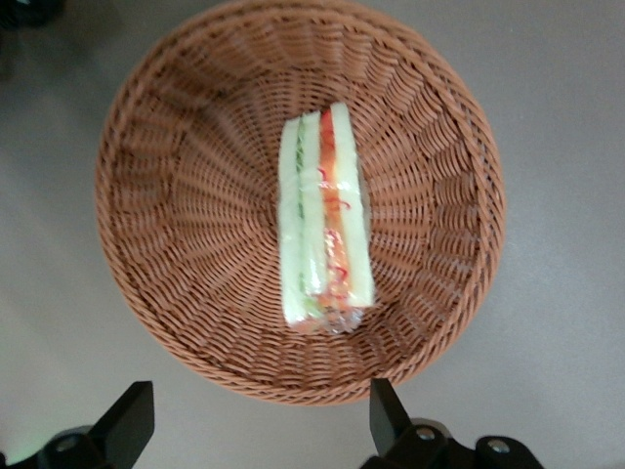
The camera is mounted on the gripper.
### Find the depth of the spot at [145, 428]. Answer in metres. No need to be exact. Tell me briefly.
The z-distance from the camera to the spot at [145, 428] is 0.14 metres.

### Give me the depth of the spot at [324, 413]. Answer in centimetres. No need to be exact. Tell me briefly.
The distance between the lens and the spot at [324, 413] is 36 centimetres.

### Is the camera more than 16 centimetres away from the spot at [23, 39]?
yes

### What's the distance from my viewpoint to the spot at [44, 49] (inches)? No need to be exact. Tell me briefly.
The camera sees the spot at [44, 49] at a depth of 12 inches.

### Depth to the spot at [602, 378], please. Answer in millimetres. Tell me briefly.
The camera is separated from the spot at [602, 378] by 315 millimetres.

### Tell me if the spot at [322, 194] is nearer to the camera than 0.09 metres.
no

